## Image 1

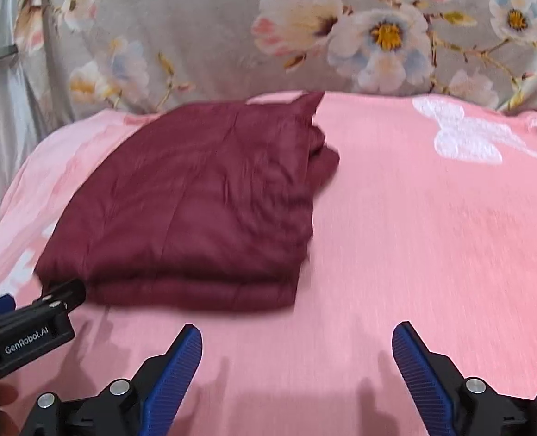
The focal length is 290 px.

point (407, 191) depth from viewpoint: 26 cm
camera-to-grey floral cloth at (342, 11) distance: 43 cm
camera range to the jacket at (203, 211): 17 cm
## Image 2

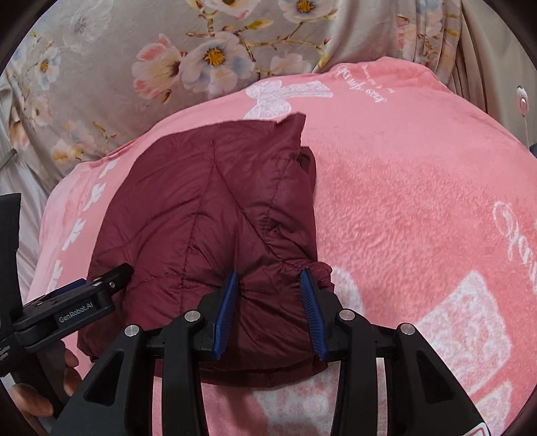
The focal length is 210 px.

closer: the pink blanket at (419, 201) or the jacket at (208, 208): the jacket
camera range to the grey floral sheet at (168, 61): 40 cm
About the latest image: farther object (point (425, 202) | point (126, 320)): point (425, 202)
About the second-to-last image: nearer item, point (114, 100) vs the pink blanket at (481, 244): the pink blanket at (481, 244)
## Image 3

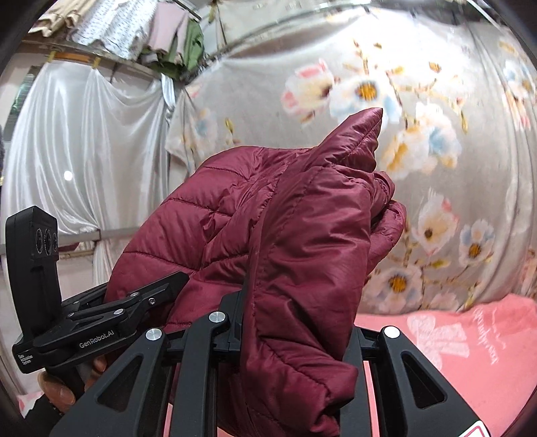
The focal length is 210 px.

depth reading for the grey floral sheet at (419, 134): 44 cm
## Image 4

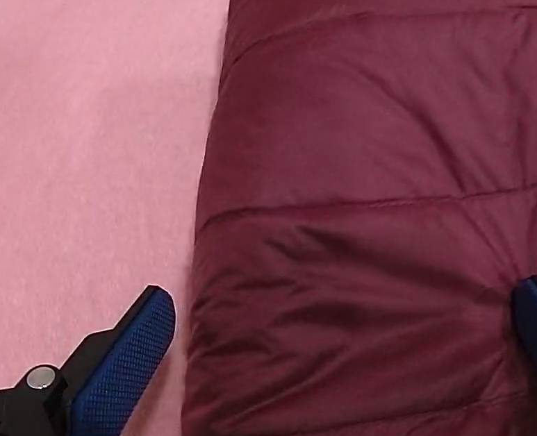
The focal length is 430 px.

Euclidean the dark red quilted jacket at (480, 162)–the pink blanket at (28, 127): 25 cm
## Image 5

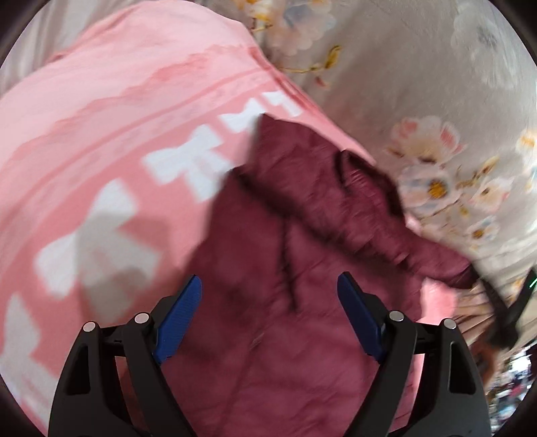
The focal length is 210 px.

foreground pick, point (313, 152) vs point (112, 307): point (112, 307)
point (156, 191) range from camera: 18 cm
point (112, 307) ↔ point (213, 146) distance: 21 cm
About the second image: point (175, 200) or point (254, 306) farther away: point (175, 200)
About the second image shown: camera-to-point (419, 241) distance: 14 cm
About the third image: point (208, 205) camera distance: 19 cm
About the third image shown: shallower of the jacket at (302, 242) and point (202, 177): the jacket at (302, 242)
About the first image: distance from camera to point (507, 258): 16 cm
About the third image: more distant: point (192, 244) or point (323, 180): point (192, 244)
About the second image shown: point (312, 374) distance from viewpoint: 11 cm
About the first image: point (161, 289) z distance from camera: 17 cm
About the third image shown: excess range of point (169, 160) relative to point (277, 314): 70 cm
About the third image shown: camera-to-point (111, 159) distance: 58 cm
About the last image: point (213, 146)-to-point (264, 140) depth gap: 5 cm
